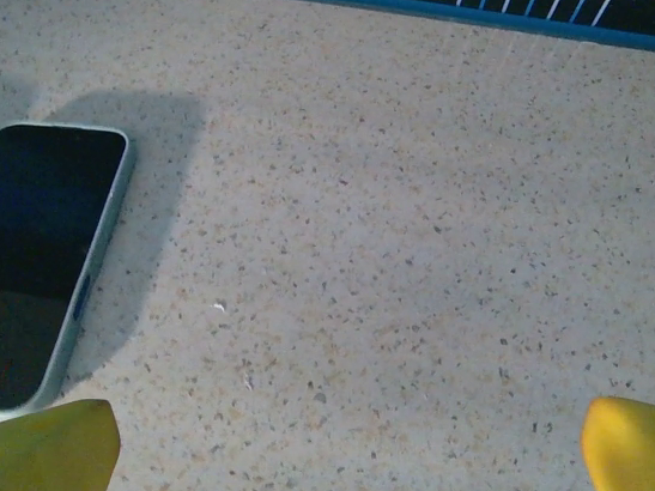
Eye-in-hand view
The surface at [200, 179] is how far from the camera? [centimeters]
The distance between the lens and the surface at [200, 179] is 25.7 centimeters.
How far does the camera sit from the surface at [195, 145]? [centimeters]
Seen from the camera, the surface at [195, 145] lies at a depth of 26.9 centimeters.
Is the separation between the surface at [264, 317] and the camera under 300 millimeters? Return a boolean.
true
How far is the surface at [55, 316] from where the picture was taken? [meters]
The z-distance from the camera to the surface at [55, 316] is 0.204 meters.
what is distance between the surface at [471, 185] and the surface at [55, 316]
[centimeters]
The estimated distance from the surface at [55, 316] to the surface at [471, 185] is 21.9 centimeters.
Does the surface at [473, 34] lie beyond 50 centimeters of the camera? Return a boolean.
false
